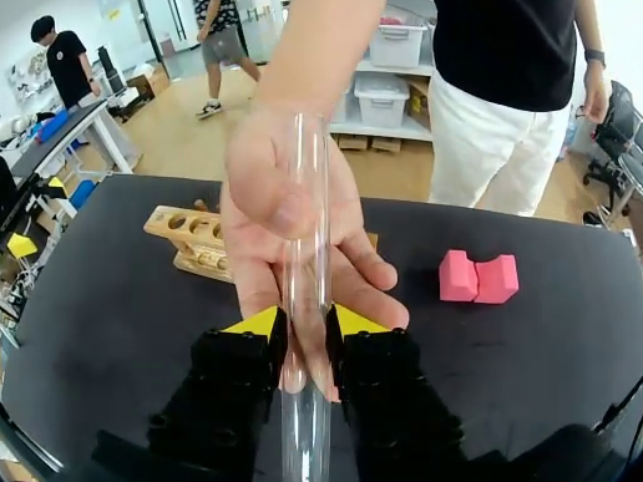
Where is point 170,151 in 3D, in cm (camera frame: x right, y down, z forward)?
(-129.2, -73.7, 188.2)

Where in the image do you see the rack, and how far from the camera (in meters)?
(187,239), 0.233 meters

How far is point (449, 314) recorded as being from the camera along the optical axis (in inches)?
9.81

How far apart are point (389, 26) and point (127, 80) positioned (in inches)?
147.16

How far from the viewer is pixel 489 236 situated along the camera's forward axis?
0.295 meters

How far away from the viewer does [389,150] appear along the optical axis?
1.532 meters

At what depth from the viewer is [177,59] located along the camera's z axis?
10.701 feet

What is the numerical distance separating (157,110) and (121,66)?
1.770m

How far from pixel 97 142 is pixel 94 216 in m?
1.538

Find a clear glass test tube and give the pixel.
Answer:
[302,295]

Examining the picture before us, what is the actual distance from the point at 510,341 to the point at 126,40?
16.429 feet

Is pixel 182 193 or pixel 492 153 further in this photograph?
pixel 492 153

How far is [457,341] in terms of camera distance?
232 millimetres

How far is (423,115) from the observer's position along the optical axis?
1347mm

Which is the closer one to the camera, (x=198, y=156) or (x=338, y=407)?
(x=338, y=407)

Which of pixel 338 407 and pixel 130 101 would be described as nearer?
pixel 338 407

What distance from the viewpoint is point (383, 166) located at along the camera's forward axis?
147.7 cm

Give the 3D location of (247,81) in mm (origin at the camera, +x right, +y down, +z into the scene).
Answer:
(-840, -1790, 2500)

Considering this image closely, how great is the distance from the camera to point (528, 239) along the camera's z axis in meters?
0.282
